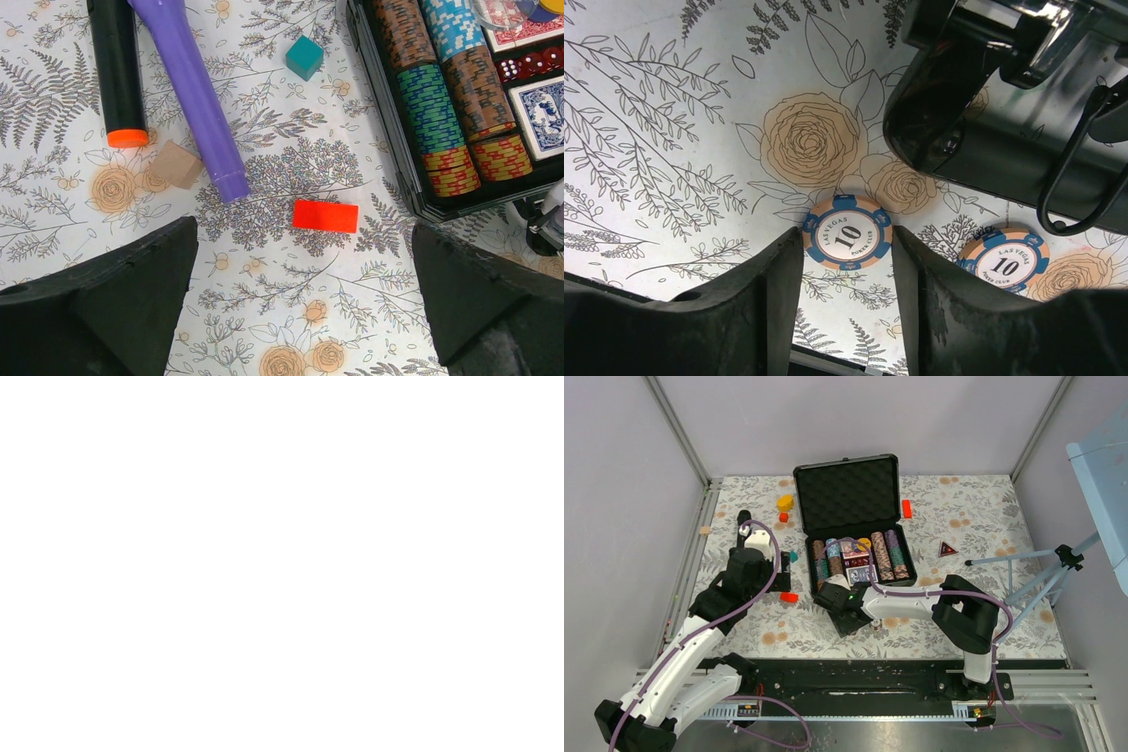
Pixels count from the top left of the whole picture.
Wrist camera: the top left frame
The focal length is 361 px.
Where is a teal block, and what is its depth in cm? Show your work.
Pixel: (305, 56)
Edge pixels: (293, 71), (316, 44)
Size in the image = sqrt((316 - 293)**2 + (71 - 44)**2) = 35 px
Actual size ~ 3.1 cm
Depth = focal length * actual size / size in the image = 361 * 3.1 / 35 = 32.0 cm
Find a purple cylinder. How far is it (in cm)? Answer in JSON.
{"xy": [185, 76], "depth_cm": 30.5}
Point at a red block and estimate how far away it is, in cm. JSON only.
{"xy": [326, 216], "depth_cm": 30.6}
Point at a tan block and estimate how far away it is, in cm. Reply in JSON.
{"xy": [176, 163], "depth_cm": 29.8}
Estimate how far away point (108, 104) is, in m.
0.31
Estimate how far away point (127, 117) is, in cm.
30.8
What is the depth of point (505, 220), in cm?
32.2
